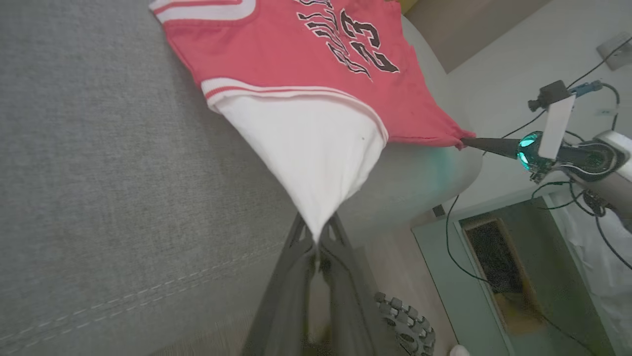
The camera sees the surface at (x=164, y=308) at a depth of 5 inches.
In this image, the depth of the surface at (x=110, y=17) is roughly 5 inches.
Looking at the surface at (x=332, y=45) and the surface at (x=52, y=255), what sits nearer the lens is the surface at (x=52, y=255).
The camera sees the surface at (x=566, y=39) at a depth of 29 inches.
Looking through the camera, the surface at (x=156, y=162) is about 5 inches away.
